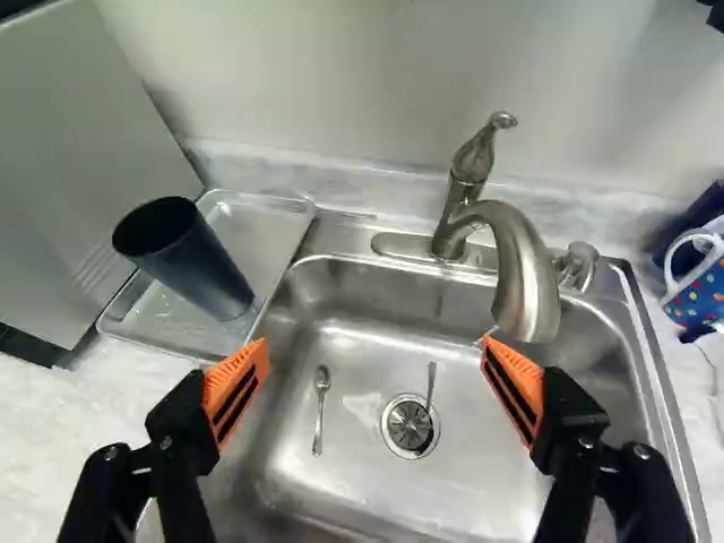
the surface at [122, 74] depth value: 13.9 inches
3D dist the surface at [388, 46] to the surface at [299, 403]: 23.4 inches
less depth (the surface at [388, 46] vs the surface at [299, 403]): the surface at [388, 46]
